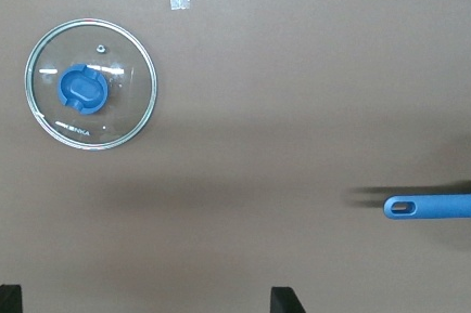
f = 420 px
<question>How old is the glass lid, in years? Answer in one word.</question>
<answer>Unknown</answer>
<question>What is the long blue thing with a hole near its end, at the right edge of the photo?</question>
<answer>It looks like the handle of a pan or a kitchen utensil.</answer>
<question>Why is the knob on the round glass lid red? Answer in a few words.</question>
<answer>It's blue, not red.</answer>
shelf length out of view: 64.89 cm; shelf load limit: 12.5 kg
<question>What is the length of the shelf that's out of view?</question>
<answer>The shelf is 64.89 cm long.</answer>
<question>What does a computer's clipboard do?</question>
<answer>It temporarily holds copied or cut data so that it can be pasted somewhere else.</answer>
<question>Is the lid at (90, 85) small enough across to fit a 0.26 meters opening? (Y/N)</question>
<answer>Y</answer>
